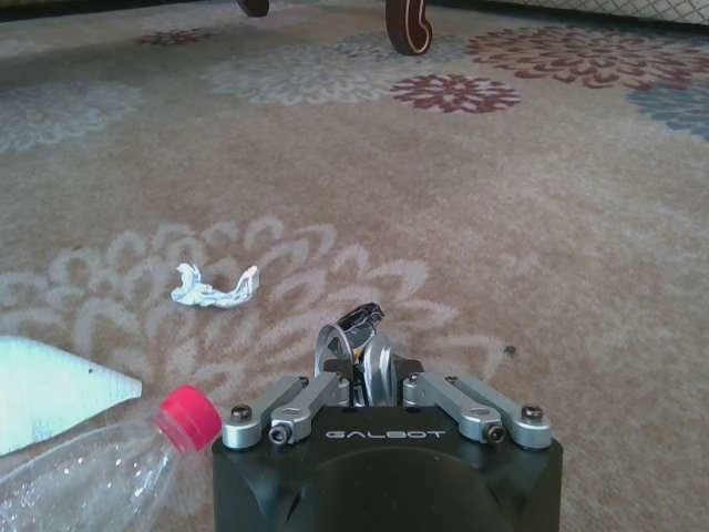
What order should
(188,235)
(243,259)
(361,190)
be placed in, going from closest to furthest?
(243,259), (188,235), (361,190)

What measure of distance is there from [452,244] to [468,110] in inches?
14.09

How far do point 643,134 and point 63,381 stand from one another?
697 mm

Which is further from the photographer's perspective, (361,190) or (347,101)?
(347,101)

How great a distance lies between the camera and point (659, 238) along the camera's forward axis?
0.393 meters

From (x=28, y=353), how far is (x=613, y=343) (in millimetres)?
387

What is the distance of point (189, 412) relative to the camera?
0.214 m

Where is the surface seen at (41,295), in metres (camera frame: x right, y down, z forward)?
(-0.247, 0.021, 0.347)

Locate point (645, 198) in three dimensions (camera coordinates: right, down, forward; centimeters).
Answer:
(30.9, -7.3, 44.8)

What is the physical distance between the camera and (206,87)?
2.545 ft

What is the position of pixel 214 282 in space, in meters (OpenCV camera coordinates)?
(-0.110, 0.011, 0.356)

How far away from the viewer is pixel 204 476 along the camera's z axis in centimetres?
23.2

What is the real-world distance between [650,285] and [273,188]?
1.198ft

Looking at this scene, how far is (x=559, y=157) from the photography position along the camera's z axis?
0.525 meters

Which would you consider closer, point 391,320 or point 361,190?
point 391,320

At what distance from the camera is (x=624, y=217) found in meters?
0.420

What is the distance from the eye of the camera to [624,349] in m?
0.294

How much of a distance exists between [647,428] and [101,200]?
518mm

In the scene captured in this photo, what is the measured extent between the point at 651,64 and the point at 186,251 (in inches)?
37.36

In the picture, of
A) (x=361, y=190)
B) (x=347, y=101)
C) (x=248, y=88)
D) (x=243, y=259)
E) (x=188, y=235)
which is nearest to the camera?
(x=243, y=259)

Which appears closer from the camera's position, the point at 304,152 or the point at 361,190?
the point at 361,190

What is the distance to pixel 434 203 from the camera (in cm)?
44.8

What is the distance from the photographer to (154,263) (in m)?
0.377
